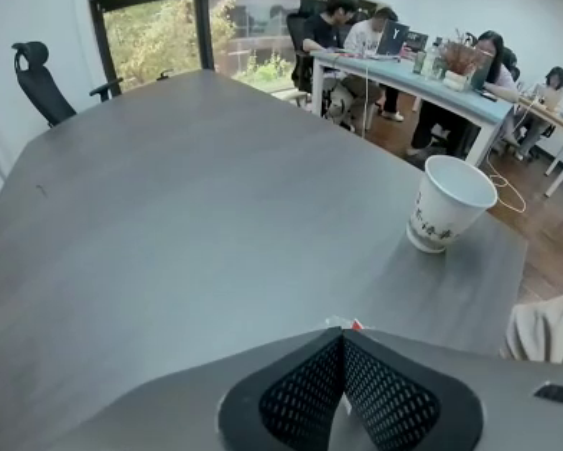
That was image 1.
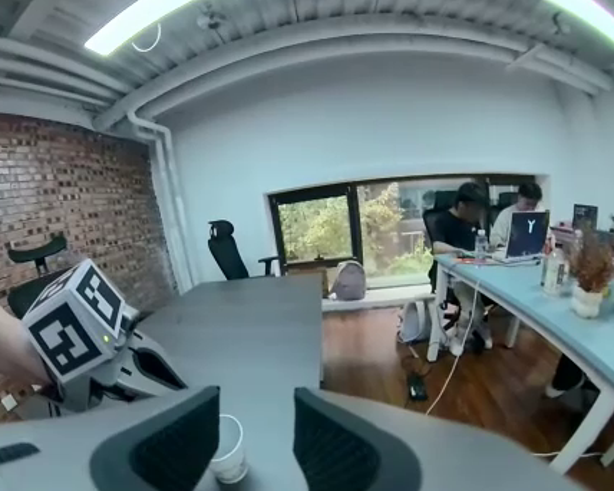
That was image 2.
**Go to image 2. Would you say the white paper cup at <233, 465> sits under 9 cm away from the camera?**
No.

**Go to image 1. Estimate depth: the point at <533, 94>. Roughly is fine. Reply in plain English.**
From the look of it, the point at <533, 94> is 112 cm from the camera.

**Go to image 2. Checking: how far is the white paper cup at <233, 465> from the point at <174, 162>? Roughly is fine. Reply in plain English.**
As the crow flies, the white paper cup at <233, 465> to the point at <174, 162> is 254 cm.

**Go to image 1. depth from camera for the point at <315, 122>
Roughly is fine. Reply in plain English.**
The camera sees the point at <315, 122> at a depth of 43 cm.

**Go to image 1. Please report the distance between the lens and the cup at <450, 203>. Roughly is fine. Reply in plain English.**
The cup at <450, 203> appears at a camera distance of 15 cm.

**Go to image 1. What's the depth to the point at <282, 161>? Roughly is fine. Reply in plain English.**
The depth at the point at <282, 161> is 34 cm.

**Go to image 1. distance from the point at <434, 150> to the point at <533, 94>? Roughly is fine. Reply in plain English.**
Measured point to point, the point at <434, 150> and the point at <533, 94> are 158 cm apart.

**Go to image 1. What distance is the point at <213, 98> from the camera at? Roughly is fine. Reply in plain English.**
The z-distance from the camera to the point at <213, 98> is 56 cm.

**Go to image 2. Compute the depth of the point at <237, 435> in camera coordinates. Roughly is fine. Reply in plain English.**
Seen from the camera, the point at <237, 435> lies at a depth of 21 cm.

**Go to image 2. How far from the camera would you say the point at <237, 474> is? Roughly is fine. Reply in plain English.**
The point at <237, 474> is at a depth of 18 cm.

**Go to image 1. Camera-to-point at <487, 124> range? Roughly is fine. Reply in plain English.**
From the look of it, the point at <487, 124> is 58 cm from the camera.

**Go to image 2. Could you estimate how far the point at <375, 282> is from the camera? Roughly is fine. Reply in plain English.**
The depth at the point at <375, 282> is 250 cm.

